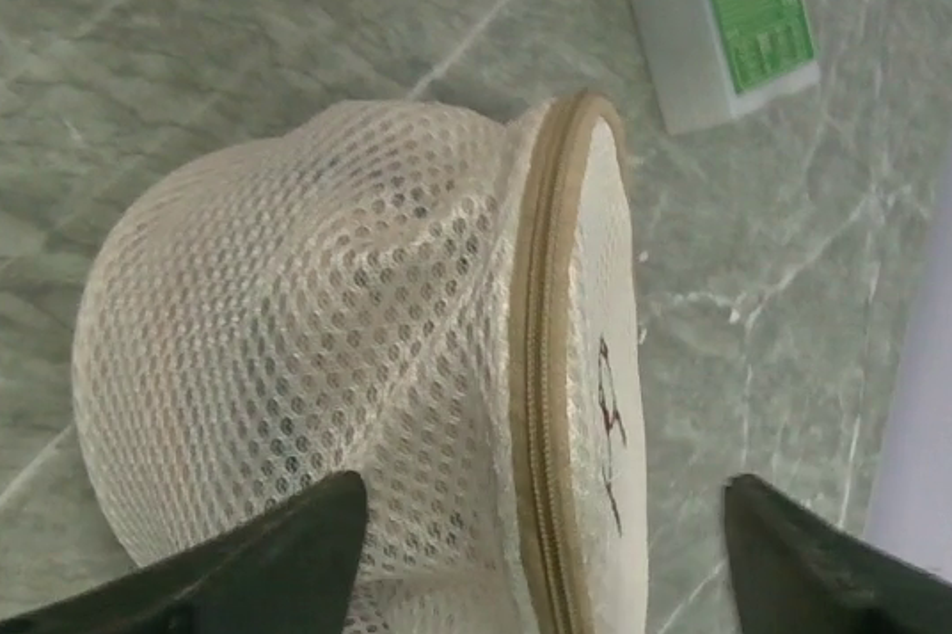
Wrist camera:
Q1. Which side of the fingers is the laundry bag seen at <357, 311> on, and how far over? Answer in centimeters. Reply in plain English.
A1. Seen from the wrist camera, the laundry bag seen at <357, 311> is offset from the fingertips by 3.8 centimeters to the left.

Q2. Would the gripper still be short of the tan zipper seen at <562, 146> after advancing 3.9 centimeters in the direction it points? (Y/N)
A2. Y

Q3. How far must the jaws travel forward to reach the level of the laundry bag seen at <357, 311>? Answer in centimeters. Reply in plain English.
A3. Measured along the approach axis, the fingertips are short of the laundry bag seen at <357, 311> by 3.1 centimeters.

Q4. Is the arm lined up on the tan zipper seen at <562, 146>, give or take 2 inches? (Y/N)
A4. Y

